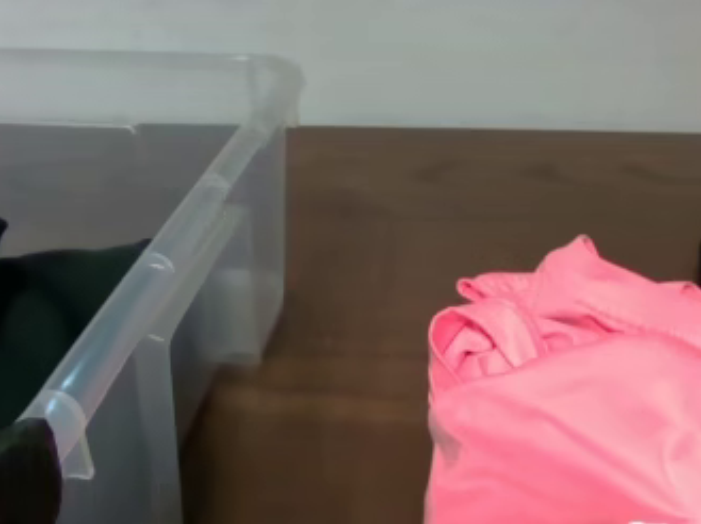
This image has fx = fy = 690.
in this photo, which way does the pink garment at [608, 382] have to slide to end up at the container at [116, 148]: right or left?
left

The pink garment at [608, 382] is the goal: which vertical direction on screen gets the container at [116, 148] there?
down

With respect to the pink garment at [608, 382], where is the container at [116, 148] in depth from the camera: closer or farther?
farther

